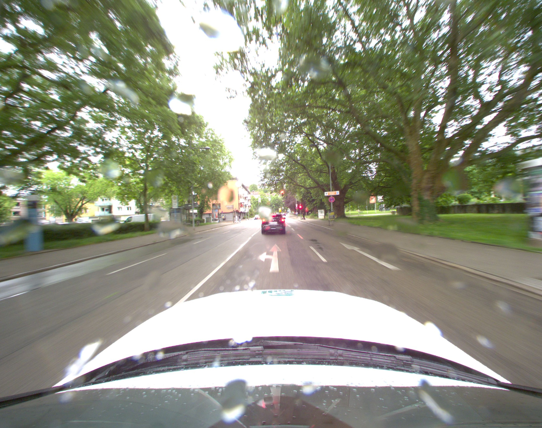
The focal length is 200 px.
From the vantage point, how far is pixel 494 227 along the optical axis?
426 inches

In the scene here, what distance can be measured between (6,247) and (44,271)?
239 inches

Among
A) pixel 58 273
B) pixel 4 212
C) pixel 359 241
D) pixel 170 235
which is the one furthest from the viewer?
pixel 4 212

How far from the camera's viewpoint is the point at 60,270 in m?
6.81

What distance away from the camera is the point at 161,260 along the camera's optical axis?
7.46m

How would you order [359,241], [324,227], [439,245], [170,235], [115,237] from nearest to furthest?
[439,245]
[359,241]
[115,237]
[170,235]
[324,227]

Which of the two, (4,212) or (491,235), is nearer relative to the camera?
(491,235)

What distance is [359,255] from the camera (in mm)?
7108

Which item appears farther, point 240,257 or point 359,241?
point 359,241

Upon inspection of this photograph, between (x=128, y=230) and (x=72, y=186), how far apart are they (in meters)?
30.1

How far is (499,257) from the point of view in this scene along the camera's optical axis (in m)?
5.93

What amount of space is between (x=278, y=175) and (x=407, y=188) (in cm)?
2040

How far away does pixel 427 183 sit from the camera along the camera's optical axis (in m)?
13.2

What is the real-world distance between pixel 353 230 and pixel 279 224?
18.9 feet

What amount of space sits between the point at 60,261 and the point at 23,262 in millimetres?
1193

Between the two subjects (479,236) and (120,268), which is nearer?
(120,268)

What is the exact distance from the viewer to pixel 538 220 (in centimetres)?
654

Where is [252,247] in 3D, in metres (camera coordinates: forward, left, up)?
(9.53, 1.05, -1.59)

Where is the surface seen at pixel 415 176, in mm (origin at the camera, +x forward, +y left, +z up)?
(14034, -9718, 2482)

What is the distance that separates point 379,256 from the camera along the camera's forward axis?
6.91 m

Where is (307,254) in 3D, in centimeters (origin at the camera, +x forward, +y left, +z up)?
(755, -123, -153)

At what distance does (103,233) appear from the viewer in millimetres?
16821

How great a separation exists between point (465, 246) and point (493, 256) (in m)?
1.48
